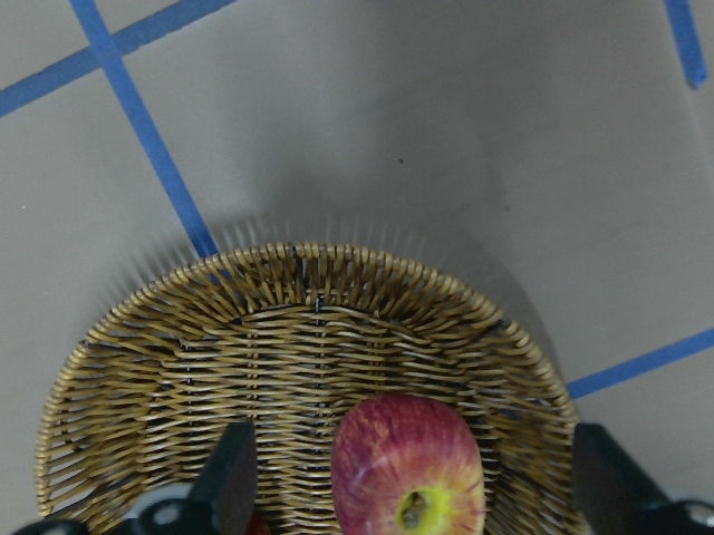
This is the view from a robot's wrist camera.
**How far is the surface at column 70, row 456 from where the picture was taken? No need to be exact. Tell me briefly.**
It's about 0.24 m away.

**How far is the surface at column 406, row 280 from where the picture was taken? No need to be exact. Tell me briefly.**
It's about 0.22 m away.

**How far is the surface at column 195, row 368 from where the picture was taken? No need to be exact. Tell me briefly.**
It's about 0.26 m away.

